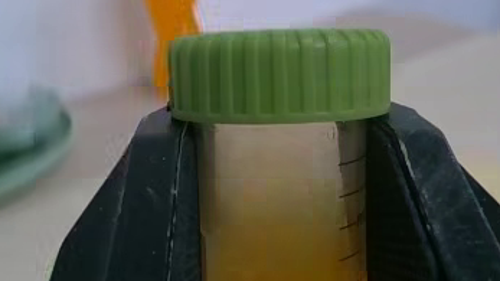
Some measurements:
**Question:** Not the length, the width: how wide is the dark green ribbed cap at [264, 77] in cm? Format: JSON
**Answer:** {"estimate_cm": 1.2}

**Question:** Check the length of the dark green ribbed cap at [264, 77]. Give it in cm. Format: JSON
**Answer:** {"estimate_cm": 3.2}

